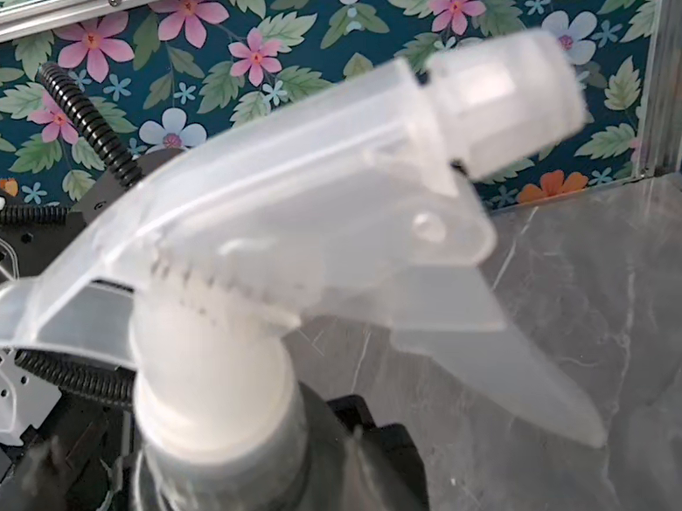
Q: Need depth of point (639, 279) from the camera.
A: 774 millimetres
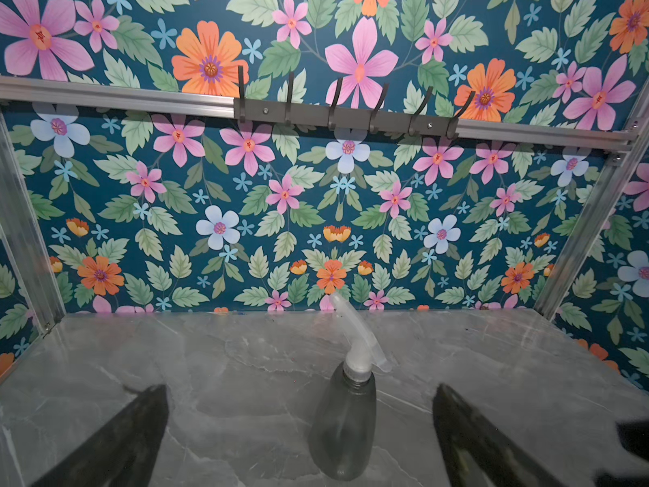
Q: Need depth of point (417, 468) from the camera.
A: 378 millimetres
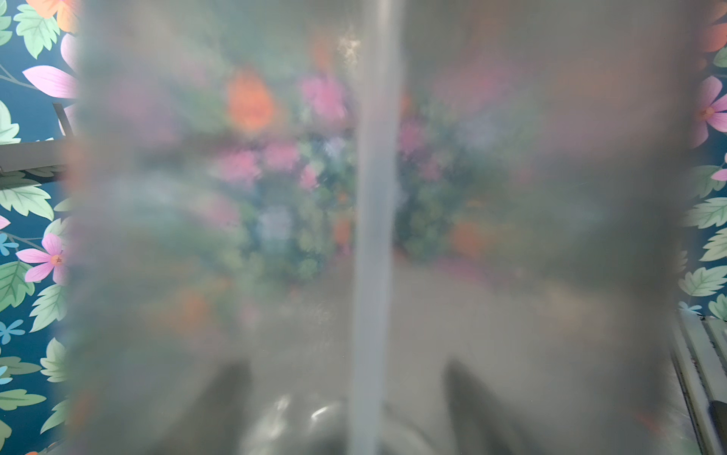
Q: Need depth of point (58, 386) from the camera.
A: 444 millimetres
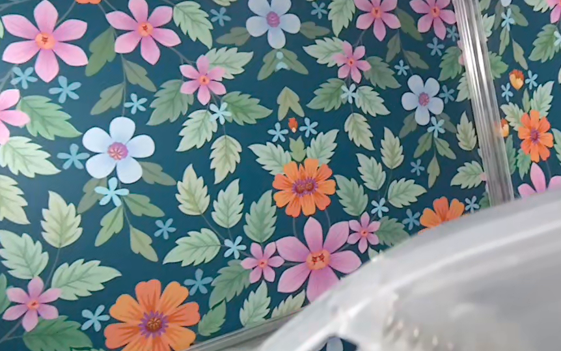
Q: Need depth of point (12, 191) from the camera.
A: 679 millimetres
